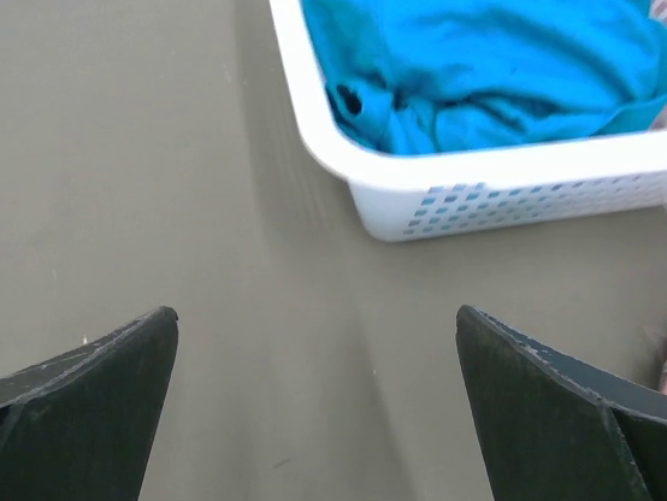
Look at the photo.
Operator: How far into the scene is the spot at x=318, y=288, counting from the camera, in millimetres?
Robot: It's 260 millimetres away.
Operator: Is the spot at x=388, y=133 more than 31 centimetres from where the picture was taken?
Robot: No
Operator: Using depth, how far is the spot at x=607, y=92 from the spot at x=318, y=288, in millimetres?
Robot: Around 182 millimetres.
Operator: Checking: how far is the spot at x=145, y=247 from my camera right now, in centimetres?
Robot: 27.1 centimetres or so.
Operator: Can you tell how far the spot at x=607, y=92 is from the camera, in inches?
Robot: Depth: 9.5 inches.
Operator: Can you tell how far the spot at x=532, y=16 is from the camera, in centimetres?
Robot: 22.7 centimetres.
